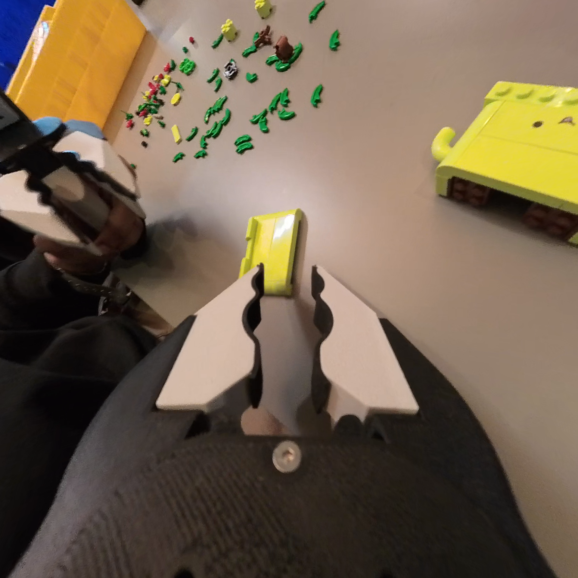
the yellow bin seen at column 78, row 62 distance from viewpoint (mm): 396
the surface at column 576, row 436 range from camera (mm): 89
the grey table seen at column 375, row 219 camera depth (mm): 149
